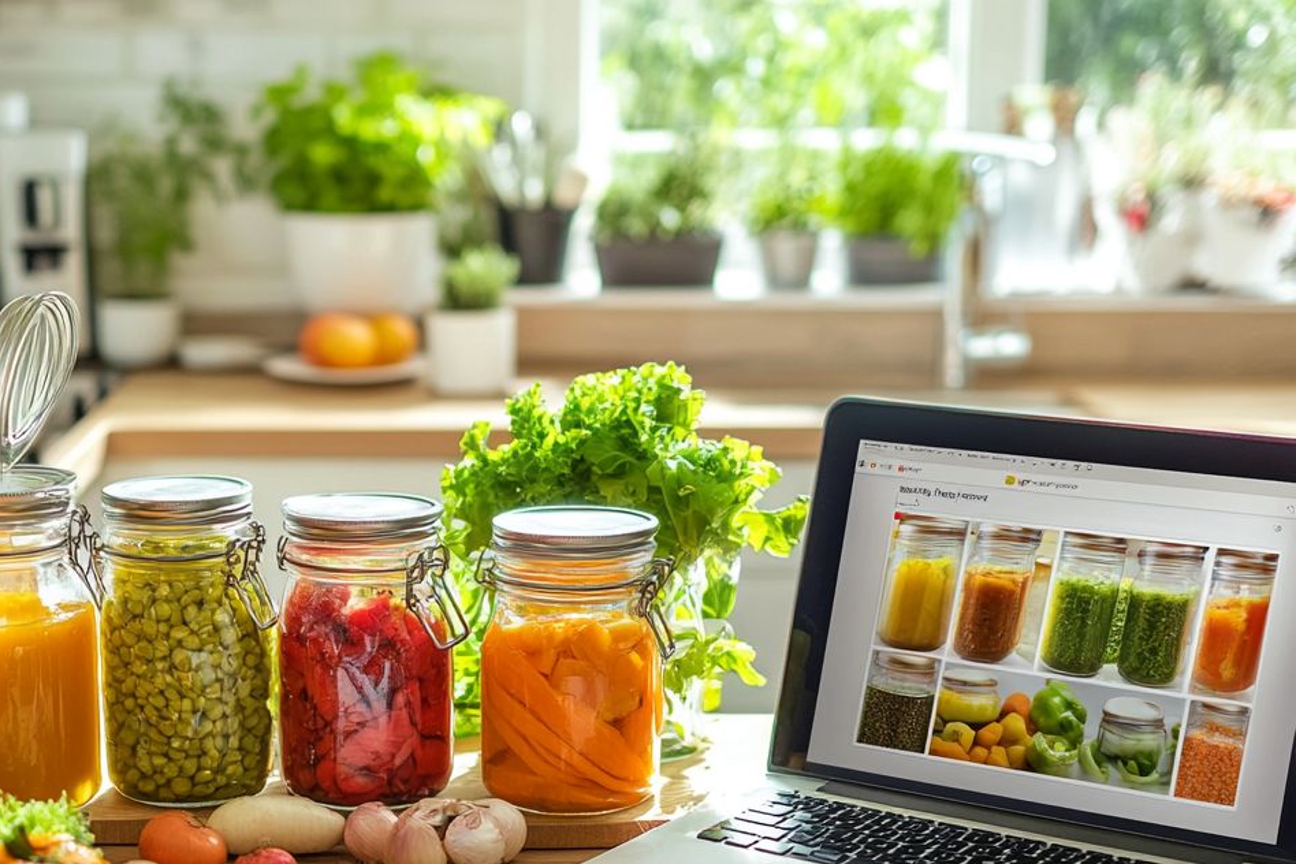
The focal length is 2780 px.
Along whichever side is longest, how long is the jar of orange carrot slices seen at x=574, y=659? about 0.15 m
the jar of red peppers seen at x=367, y=650 how wide about 0.09 m
Set the gripper width for the jar of orange carrot slices seen at x=574, y=659: how wide is it? about 0.09 m
Work out how far the jar of red peppers seen at x=367, y=650 is from the camera's viewpoint. about 1.39 m
Let me know the depth of the jar of orange carrot slices seen at x=574, y=659. about 1.38 m
What's the biggest dimension of the jar of green beans seen at x=186, y=640? about 0.16 m
Set the gripper width for the jar of green beans seen at x=186, y=640: how wide is it? about 0.08 m
